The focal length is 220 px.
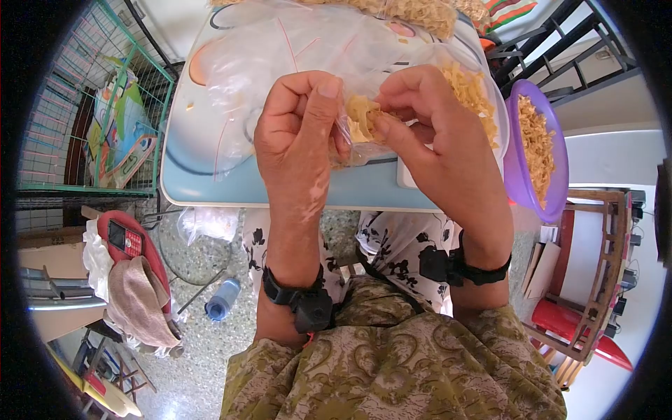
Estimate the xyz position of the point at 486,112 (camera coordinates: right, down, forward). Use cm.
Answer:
(19.6, -13.6, 22.8)

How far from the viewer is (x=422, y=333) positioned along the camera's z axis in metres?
0.218

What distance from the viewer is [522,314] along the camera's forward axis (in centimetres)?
116.0

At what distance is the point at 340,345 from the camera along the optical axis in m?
0.210

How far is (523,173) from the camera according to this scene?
0.311 m

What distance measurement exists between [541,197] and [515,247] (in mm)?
826

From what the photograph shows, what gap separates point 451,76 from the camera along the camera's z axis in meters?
0.216

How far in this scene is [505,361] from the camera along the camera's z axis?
13.7cm

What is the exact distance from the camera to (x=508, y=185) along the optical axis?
39.3 centimetres

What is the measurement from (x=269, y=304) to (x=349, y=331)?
101mm

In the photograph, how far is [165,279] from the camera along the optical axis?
0.294m

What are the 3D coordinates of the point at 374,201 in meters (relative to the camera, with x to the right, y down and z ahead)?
(0.043, -0.013, 0.309)

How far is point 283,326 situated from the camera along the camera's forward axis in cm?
22.0

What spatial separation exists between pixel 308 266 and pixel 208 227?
498 mm

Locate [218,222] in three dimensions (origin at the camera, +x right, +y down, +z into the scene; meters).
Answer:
(-0.387, 0.038, 0.582)

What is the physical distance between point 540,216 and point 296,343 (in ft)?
1.702
